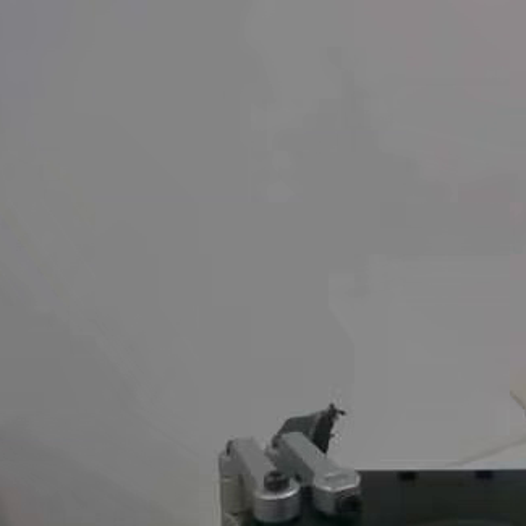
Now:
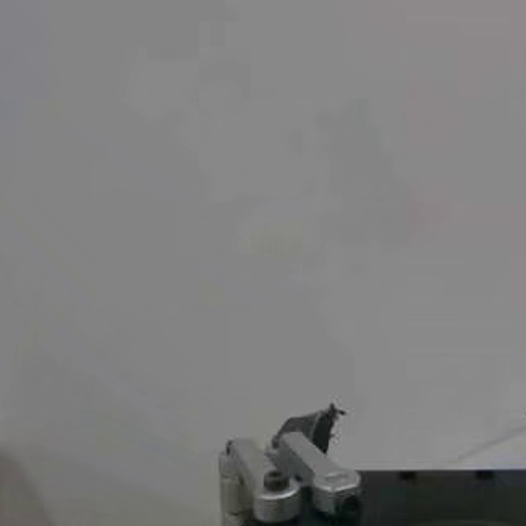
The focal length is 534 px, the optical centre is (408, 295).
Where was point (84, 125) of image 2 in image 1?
[69, 100]
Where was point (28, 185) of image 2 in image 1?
[4, 156]
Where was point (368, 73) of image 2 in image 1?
[367, 73]
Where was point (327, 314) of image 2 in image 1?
[304, 316]
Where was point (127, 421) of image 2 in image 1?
[86, 409]
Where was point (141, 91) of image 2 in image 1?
[131, 70]
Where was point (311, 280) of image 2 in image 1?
[291, 280]
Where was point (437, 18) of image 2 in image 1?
[442, 24]
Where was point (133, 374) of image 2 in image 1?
[97, 361]
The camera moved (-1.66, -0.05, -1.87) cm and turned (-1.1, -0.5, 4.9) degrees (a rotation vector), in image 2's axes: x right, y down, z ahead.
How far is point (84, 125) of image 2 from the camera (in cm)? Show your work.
Same point in image 1: (69, 100)
Lens distortion: small
Without the rotation = (69, 100) rotated by (1.1, 0.5, -4.9) degrees = (57, 119)
Shift in x = 57 - 84 = -27 px
Pixels from centre = 57 - 408 = -351 px
Depth = (focal length * move right - pixels from centre * move ahead) / shift = (534 * (-1.66) - (-351) * (-1.87)) / (-27) = (-886.44 - 656.37) / (-27) = -1542.81 / (-27) = 57.1 cm
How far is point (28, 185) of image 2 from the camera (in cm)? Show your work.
Same point in image 1: (4, 156)
Lens distortion: too large to triangulate
Depth by eye ≈ 57.1 cm
